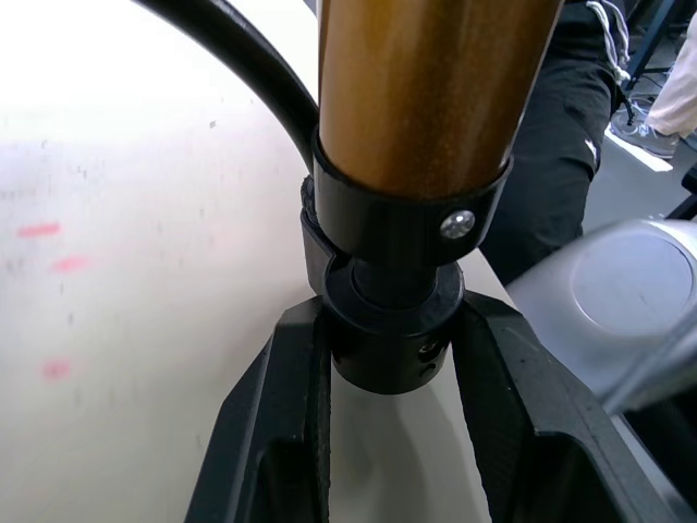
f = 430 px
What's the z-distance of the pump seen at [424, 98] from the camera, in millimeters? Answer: about 53 millimeters
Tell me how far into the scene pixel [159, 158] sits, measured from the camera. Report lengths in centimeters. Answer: about 15.5 centimeters
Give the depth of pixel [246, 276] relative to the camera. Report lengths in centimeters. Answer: about 11.9 centimeters
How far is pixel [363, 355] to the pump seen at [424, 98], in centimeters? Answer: about 5.2 centimeters
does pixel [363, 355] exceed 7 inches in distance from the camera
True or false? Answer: false
